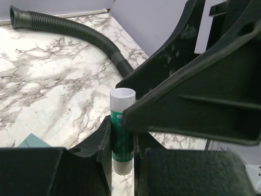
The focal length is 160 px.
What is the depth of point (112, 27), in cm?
69.6
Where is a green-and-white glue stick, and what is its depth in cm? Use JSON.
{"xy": [121, 132], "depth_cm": 12.1}
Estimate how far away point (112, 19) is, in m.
0.725
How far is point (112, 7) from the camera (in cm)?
77.1
